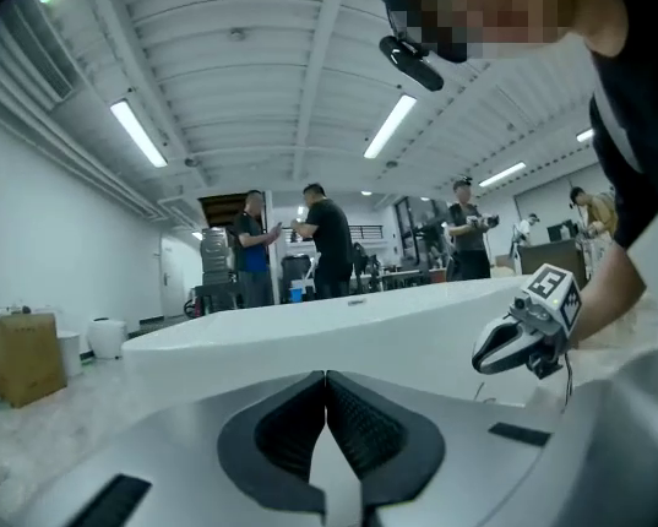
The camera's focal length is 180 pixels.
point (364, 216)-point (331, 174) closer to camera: point (331, 174)
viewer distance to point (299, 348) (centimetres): 27
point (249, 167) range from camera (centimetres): 304
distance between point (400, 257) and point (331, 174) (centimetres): 337
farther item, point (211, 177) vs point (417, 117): point (211, 177)
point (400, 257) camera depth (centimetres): 565
